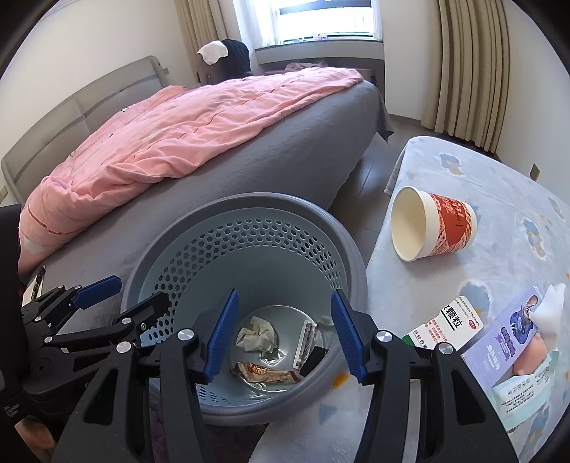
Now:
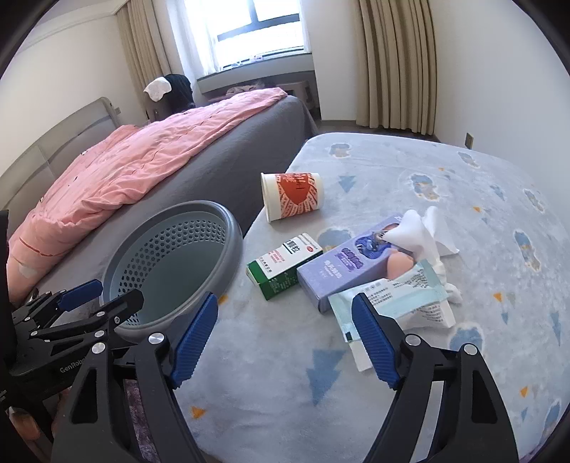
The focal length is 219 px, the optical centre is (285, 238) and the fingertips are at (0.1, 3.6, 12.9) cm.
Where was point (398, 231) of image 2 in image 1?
[542, 312]
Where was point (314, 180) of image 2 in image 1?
[470, 216]
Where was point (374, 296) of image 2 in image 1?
[522, 394]
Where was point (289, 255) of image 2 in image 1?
[450, 331]
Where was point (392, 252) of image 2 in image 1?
[533, 334]
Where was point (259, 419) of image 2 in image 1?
out of view
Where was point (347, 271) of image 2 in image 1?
[504, 361]
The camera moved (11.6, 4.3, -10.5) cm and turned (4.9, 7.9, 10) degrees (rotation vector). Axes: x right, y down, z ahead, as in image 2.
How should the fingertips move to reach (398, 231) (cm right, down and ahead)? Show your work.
Same point in image 1: (542, 312)
Lens distortion: too large to triangulate
Estimated depth ~ 21.2 cm
Right of the camera ~ 12.0 cm
Down from the camera ~ -0.8 cm
From the fingertips = (right, down, depth) - fingertips = (12.0, -0.8, 21.2) - (0.1, 3.6, 12.9) = (11.9, -4.4, 8.3) cm
Between the fingers? no
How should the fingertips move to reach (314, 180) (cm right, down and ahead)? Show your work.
Same point in image 1: (470, 216)
Lens distortion: too large to triangulate
Estimated depth ~ 29.1 cm
Right of the camera ~ 3.9 cm
Down from the camera ~ -7.9 cm
From the fingertips = (right, down, depth) - fingertips = (3.9, -7.9, 29.1) - (0.1, 3.6, 12.9) = (3.8, -11.5, 16.2) cm
Between the fingers? no
